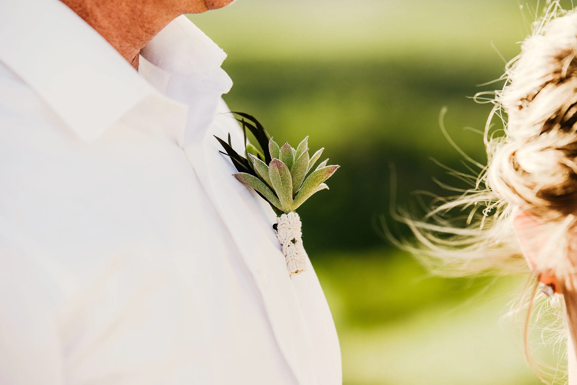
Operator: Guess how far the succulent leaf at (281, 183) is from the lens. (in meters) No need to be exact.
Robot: 0.42 meters
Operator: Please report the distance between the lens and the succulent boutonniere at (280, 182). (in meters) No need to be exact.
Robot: 0.42 meters
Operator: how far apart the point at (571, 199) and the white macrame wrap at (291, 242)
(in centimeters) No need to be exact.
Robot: 17 centimeters
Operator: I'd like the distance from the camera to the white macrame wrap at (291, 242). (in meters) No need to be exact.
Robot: 0.44 meters
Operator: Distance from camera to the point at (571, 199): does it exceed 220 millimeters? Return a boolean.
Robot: true
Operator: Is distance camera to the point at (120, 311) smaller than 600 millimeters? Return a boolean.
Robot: true
